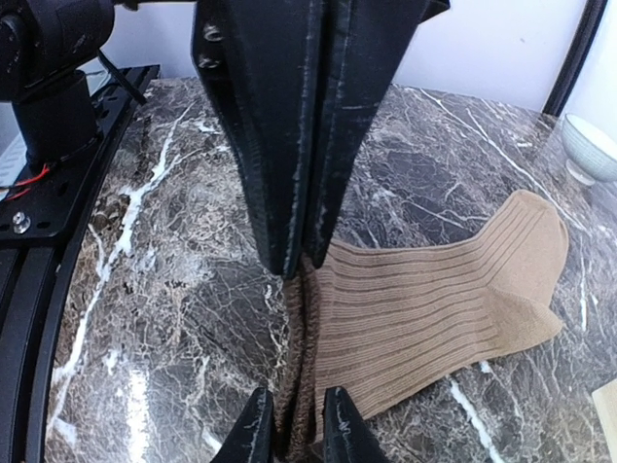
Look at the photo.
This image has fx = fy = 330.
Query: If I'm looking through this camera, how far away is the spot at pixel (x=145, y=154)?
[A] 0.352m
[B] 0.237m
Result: B
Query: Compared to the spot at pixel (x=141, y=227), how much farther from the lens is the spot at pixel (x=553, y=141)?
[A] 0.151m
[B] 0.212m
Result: B
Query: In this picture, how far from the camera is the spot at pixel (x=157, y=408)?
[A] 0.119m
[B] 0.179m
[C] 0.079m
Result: A
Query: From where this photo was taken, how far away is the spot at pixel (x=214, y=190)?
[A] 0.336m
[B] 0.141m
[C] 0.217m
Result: C
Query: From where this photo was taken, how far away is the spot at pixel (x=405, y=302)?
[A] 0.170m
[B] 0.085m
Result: A
